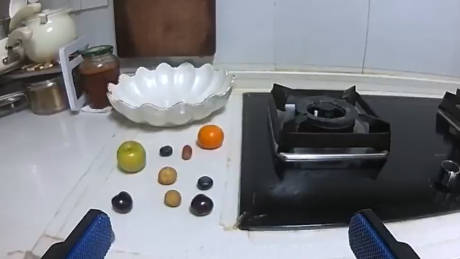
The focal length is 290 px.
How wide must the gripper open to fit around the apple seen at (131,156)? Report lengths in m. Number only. 0.047
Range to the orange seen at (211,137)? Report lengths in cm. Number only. 49.4
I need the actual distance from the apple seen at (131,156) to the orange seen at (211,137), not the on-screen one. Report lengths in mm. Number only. 140
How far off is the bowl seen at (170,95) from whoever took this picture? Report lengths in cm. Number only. 71.0
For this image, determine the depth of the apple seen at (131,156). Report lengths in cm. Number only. 42.6
